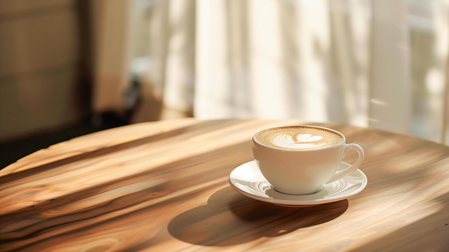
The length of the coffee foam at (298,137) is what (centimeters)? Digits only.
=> 9.7
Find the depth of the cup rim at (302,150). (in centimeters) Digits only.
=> 65.4
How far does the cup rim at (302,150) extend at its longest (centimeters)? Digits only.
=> 10.2
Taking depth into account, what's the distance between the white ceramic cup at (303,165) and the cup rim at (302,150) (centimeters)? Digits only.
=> 1.6
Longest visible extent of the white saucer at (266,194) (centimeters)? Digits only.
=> 14.3
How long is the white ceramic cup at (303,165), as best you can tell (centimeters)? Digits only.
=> 10.8
